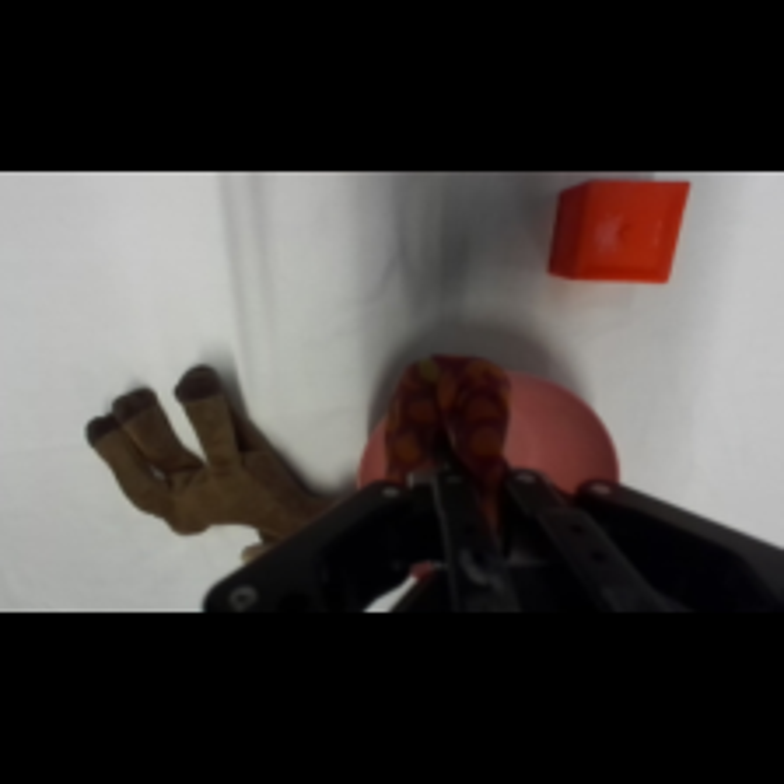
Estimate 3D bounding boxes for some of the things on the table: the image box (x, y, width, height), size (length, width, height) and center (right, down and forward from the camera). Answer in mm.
red plastic box: [550, 182, 140, 102], [60, 56, 53], [137, -100, 271] mm
brown glove: [88, 368, 244, 178], [159, 121, 54], [-148, 59, 339] mm

